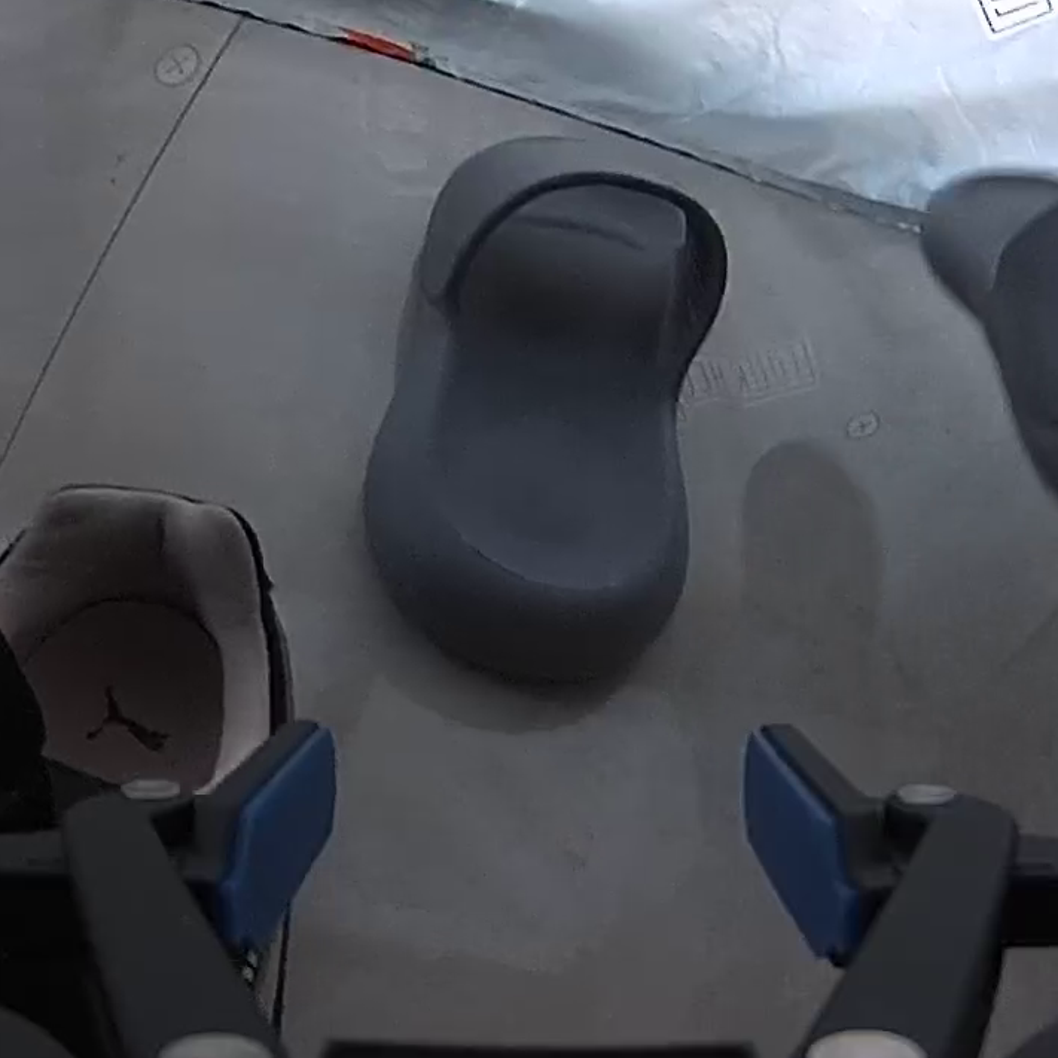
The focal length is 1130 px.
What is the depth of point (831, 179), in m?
0.606
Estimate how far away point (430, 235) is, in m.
0.409
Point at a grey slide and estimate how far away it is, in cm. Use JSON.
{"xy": [529, 521], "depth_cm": 31.9}
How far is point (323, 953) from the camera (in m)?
0.257
